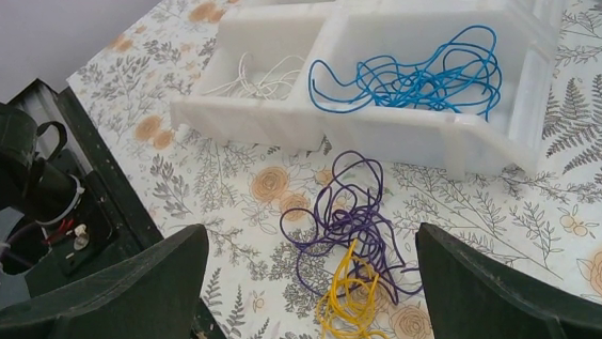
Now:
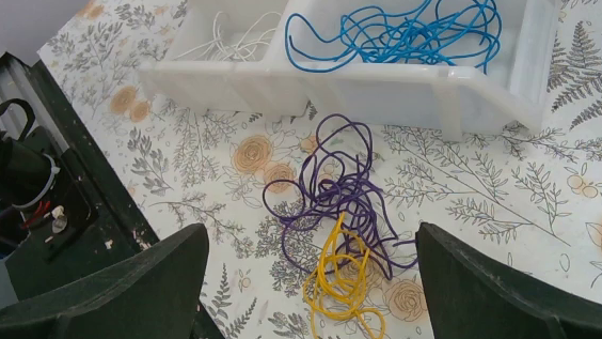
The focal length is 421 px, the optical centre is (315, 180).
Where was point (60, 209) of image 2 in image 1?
[82, 227]
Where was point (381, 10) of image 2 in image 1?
[394, 59]
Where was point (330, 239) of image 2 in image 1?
[342, 264]
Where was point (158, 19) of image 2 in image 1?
[184, 56]
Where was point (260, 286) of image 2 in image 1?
[273, 307]
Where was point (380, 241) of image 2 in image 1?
[388, 268]
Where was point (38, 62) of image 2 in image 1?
[67, 89]
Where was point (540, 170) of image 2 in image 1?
[535, 209]
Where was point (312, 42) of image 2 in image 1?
[331, 85]
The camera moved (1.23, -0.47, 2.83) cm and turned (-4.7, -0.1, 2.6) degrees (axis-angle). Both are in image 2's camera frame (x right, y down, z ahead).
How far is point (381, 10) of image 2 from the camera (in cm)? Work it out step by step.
In image 1: (394, 59)
Lens distortion: small
Corrected for the turn = (394, 59) rotated by (4.7, 0.1, -2.6) degrees = (390, 17)
Parallax in x = 390 - 381 = 9 px, too small to triangulate
Depth ≈ 35.7 cm
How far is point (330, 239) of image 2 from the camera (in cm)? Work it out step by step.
In image 1: (342, 264)
Lens distortion: small
Corrected for the turn = (342, 264) rotated by (4.7, 0.1, -2.6) degrees = (345, 227)
Parallax in x = 345 - 330 = 15 px
Pixels from centre = 345 - 315 = 30 px
Depth = (focal length × move right - pixels from centre × move ahead) / parallax = (421 × 1.23 - 30 × 2.83) / 15 = (517.83 - 84.9) / 15 = 432.93 / 15 = 28.9 cm
